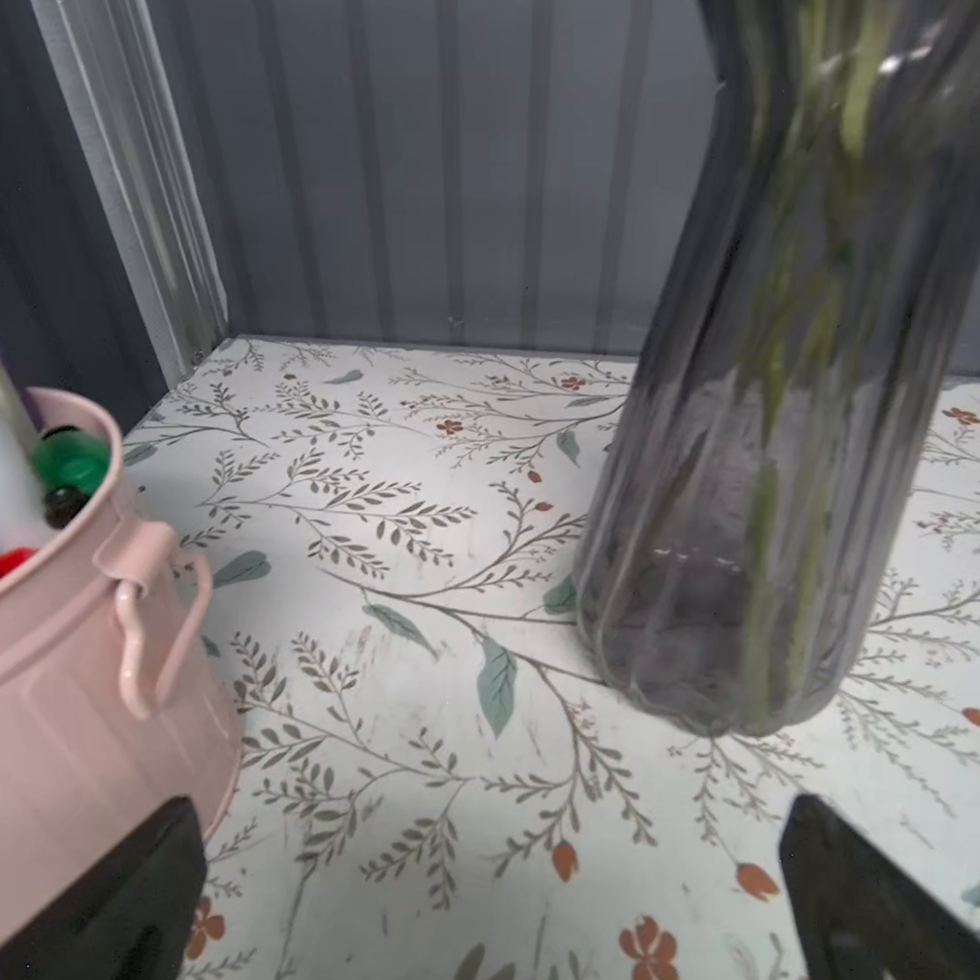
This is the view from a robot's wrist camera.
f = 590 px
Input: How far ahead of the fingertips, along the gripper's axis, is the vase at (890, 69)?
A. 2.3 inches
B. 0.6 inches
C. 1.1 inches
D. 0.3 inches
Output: A
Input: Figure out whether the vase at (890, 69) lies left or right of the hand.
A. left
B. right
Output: B
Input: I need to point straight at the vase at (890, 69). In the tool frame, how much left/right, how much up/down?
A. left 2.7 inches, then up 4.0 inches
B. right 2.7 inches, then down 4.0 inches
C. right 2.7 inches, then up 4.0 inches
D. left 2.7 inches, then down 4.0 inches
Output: C
